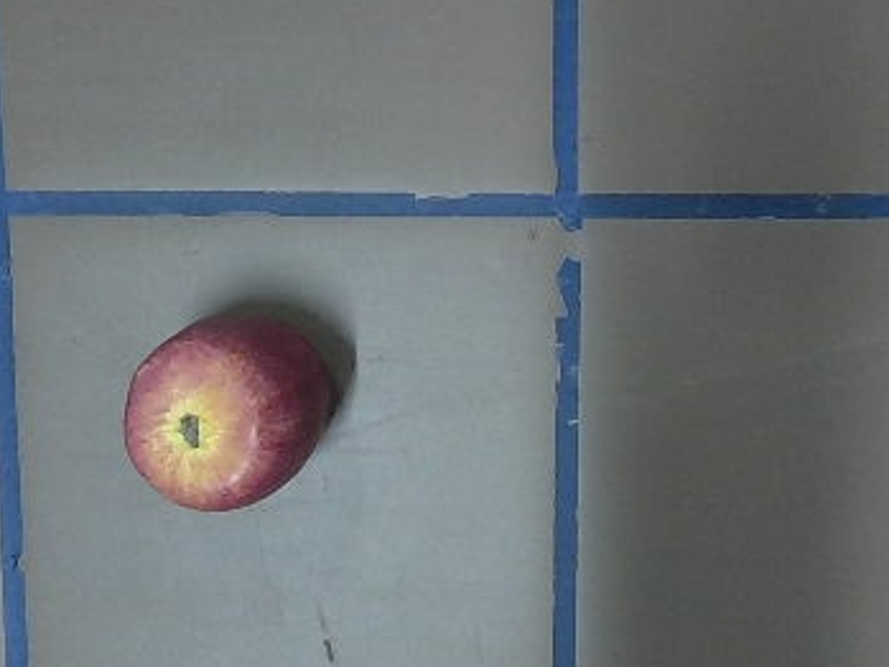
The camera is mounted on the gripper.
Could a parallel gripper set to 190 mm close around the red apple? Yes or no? yes
